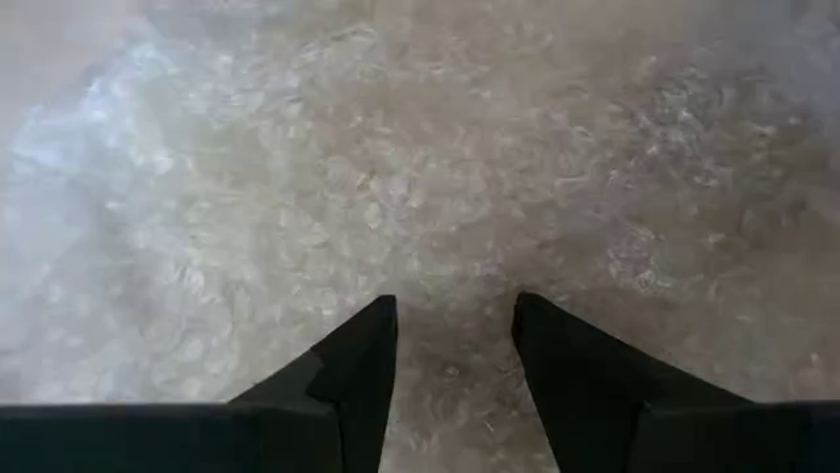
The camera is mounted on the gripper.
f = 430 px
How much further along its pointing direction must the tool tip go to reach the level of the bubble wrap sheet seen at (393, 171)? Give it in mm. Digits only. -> 26
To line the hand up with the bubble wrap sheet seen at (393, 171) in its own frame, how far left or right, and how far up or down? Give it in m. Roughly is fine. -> left: 0.02, then up: 0.03
